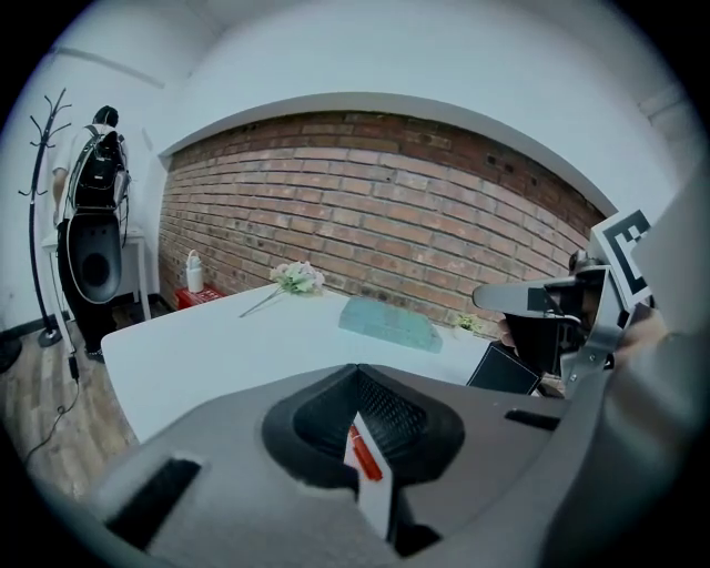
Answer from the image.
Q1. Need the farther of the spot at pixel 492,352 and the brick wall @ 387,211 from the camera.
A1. Comparing how far the spot at pixel 492,352 and the brick wall @ 387,211 are from the camera, the farther is the brick wall @ 387,211.

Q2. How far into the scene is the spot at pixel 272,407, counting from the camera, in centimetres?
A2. The distance from the camera to the spot at pixel 272,407 is 5.0 cm.

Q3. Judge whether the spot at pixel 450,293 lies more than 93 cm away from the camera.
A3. no

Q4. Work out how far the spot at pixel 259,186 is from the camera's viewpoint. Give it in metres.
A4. The spot at pixel 259,186 lies at roughly 0.636 m from the camera.

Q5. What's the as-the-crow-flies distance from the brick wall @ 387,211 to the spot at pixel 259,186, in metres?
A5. distance from the brick wall @ 387,211 to the spot at pixel 259,186 is roughly 0.587 m

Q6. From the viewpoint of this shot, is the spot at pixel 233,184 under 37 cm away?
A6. no

